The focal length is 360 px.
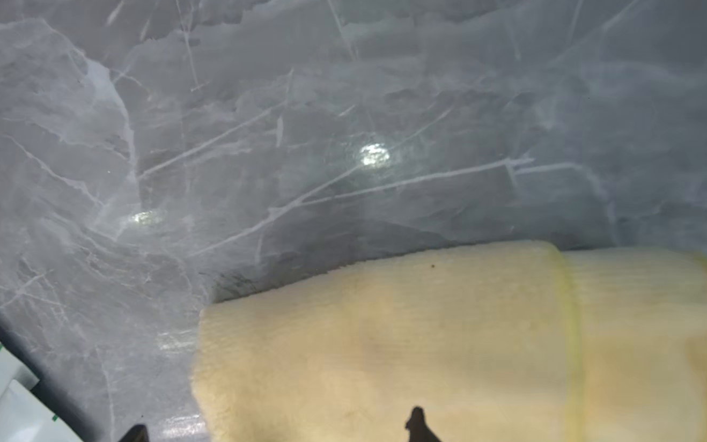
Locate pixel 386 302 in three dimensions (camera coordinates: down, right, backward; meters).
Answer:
(0.027, 0.010, -0.130)

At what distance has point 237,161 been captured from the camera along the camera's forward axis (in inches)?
5.70

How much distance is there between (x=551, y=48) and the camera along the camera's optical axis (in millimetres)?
147

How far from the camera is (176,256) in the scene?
146mm

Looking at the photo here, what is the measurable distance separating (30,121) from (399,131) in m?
0.163

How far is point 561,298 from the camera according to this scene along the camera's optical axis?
12.8 centimetres

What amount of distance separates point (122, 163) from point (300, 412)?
0.123 m

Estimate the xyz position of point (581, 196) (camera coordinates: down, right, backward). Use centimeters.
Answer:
(-0.8, 7.9, -15.0)

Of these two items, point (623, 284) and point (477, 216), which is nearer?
point (623, 284)

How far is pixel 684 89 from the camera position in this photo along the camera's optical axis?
0.149 metres

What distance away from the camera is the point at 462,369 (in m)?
0.129

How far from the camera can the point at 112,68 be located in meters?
0.141

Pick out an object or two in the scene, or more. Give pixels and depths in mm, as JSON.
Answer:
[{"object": "yellow cloth", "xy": [443, 341], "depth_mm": 129}]

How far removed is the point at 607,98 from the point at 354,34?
0.090 meters

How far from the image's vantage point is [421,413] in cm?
11.9
